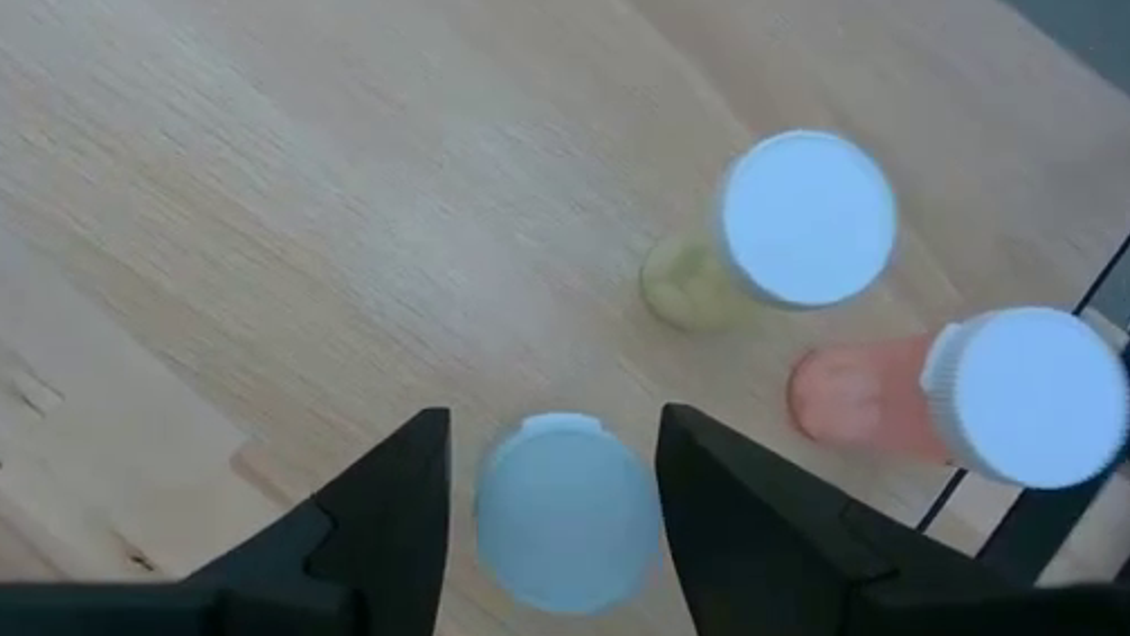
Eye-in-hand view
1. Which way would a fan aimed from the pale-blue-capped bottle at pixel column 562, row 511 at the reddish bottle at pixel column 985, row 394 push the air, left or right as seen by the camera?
right
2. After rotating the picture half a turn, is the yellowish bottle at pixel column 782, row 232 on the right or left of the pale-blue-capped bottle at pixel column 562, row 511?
left
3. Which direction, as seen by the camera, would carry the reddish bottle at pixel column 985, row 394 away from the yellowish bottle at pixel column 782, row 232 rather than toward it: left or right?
right
